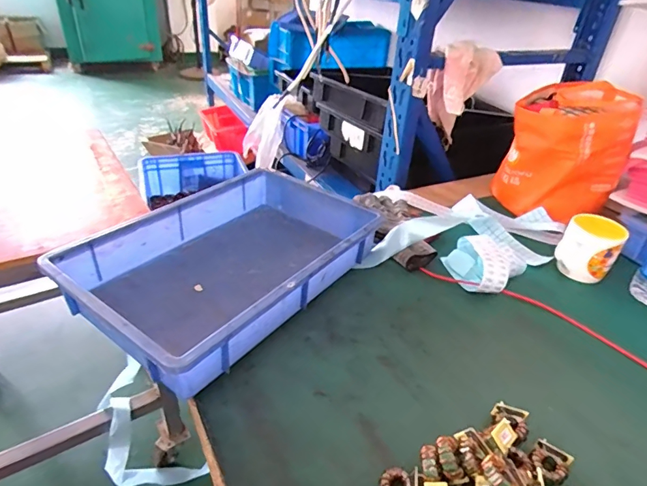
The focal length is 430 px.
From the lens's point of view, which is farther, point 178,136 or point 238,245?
point 178,136

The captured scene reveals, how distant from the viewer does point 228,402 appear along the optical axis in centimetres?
48.7

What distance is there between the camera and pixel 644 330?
661 millimetres

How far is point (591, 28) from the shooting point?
105.5 centimetres

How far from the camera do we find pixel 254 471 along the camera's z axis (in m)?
0.427

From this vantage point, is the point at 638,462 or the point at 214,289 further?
the point at 214,289

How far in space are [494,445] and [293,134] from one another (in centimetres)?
118.5

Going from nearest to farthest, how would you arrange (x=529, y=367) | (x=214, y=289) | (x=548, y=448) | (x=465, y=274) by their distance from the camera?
(x=548, y=448), (x=529, y=367), (x=214, y=289), (x=465, y=274)

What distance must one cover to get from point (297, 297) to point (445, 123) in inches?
26.55

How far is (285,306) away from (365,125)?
69.3cm

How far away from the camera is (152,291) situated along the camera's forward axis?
62.2cm

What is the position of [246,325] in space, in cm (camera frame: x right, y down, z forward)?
(-8.7, 9.4, 49.5)

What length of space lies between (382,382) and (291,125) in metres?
1.083

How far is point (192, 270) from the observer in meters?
0.669

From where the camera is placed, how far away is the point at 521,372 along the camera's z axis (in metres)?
0.558

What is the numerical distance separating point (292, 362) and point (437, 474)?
21.3 cm

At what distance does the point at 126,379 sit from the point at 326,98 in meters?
0.868

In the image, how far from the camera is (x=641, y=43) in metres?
0.967

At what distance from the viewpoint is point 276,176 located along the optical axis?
2.726 ft

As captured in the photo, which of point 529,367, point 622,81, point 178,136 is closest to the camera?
point 529,367

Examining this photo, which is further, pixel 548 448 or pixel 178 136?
pixel 178 136

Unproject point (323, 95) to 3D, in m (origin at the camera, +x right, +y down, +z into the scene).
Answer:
(0.001, -0.415, 1.218)

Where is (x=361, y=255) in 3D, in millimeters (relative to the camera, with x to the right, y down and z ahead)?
(62, 19, 700)
